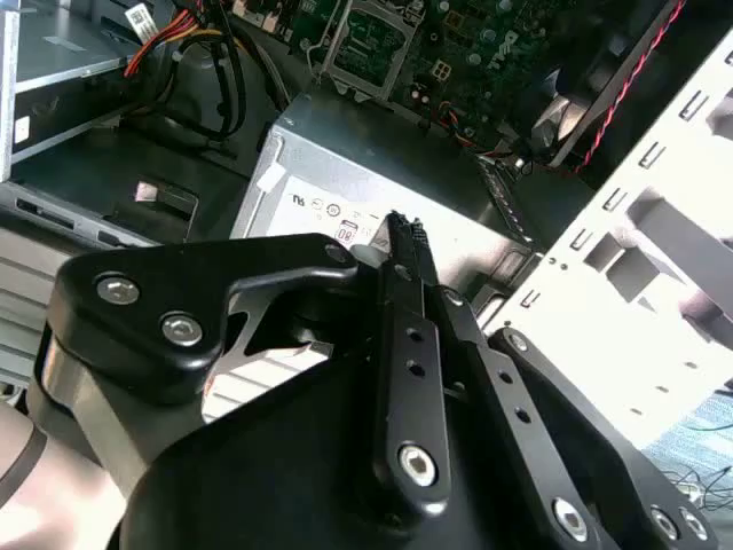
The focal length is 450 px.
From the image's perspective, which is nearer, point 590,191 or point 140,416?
point 140,416

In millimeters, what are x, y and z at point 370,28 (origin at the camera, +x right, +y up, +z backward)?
(4, 164, -301)

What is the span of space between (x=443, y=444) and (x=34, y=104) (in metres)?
0.26

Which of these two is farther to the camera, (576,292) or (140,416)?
(576,292)

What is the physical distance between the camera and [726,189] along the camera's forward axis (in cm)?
36.1

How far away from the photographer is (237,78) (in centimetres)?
30.8

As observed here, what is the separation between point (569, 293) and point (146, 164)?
0.38 meters

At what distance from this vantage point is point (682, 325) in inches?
17.38

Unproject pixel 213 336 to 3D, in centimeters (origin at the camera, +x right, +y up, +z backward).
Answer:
(-2.5, -1.1, -7.5)

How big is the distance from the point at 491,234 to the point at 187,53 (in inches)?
10.12

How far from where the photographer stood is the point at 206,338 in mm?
74

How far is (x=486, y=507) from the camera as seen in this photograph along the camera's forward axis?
2.77 inches

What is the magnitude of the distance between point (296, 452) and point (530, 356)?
7.0 centimetres

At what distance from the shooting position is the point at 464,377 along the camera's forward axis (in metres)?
0.10

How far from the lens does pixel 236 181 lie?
36.0 centimetres

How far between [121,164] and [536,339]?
396 mm

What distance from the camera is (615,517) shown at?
0.08 m

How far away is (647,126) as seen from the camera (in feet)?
0.61

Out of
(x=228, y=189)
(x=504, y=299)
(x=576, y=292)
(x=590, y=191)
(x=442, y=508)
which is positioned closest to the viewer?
(x=442, y=508)

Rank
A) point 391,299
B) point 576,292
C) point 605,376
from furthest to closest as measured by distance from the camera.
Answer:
point 605,376, point 576,292, point 391,299

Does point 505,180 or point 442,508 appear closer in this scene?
point 442,508

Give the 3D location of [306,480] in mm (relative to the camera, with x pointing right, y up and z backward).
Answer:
(-8, -29, -62)
